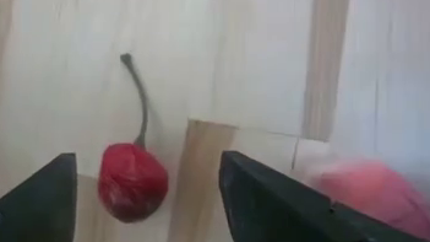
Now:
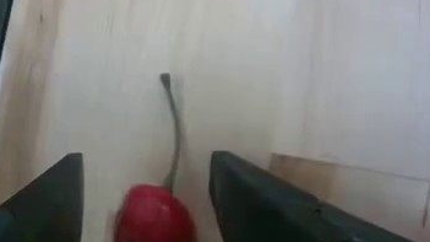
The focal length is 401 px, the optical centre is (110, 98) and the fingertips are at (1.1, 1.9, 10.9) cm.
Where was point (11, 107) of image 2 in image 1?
out of view
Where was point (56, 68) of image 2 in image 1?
[10, 51]
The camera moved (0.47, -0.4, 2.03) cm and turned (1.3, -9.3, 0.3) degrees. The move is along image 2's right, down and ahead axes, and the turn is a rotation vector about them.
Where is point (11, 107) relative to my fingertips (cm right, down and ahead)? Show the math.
In image 1: out of view, so can't triangulate
Depth by eye: about 12.7 cm
Right of the camera = (x - centre x) * depth / focal length = (11 - 110) * 12.7 / 401 = -3.1 cm
Down from the camera = (y - centre y) * depth / focal length = (107 - 98) * 12.7 / 401 = 0.3 cm
From the fingertips = (right, down, depth) - fingertips = (-3.1, 0.3, 12.7) - (1.1, 1.9, 10.9) = (-4.2, -1.6, 1.8) cm
Would the fingertips close on that exact spot? no
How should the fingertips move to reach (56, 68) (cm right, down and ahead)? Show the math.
In image 1: (10, 51)
Lens distortion: small
Corrected for the turn = (10, 51) rotated by (-1.3, 9.3, -0.3) degrees = (77, 62)
Disparity in x = 77 - 56 = 21 px
Pixels from centre = 77 - 110 = -33 px
Depth = (focal length * move right - pixels from centre * move ahead) / disparity = (401 * 0.47 - (-33) * 2.03) / 21 = (188.47 - (-66.99)) / 21 = 255.46 / 21 = 12.2 cm
Right of the camera = (x - centre x) * depth / focal length = (56 - 110) * 12.2 / 401 = -1.6 cm
Down from the camera = (y - centre y) * depth / focal length = (68 - 98) * 12.2 / 401 = -0.9 cm
From the fingertips = (right, down, depth) - fingertips = (-1.6, -0.9, 12.2) - (1.1, 1.9, 10.9) = (-2.7, -2.8, 1.3) cm
Would the fingertips close on that exact spot? no
